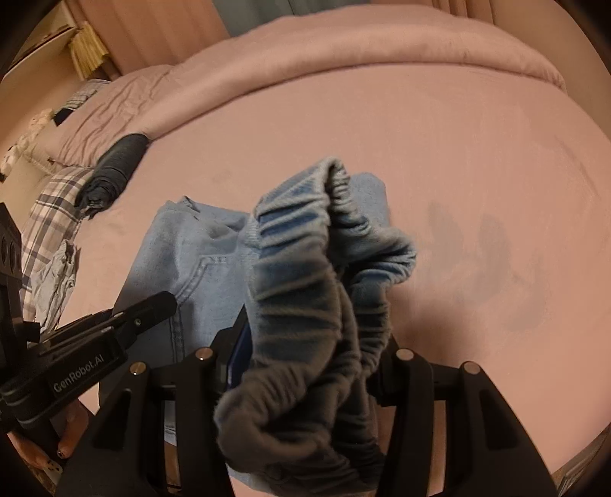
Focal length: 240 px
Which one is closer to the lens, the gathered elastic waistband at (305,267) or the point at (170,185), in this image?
the gathered elastic waistband at (305,267)
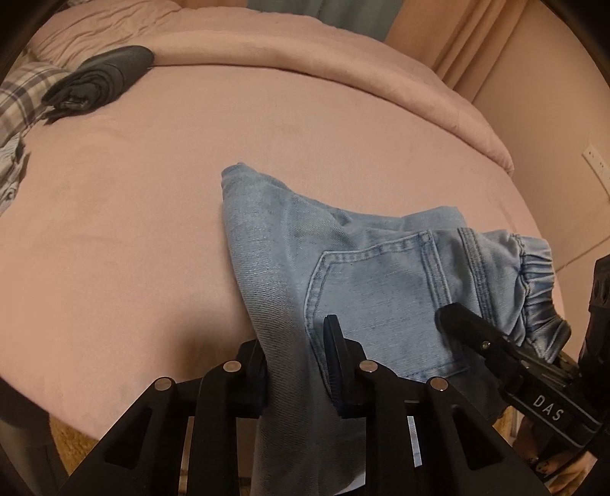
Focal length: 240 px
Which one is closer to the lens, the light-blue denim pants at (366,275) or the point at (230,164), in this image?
the light-blue denim pants at (366,275)
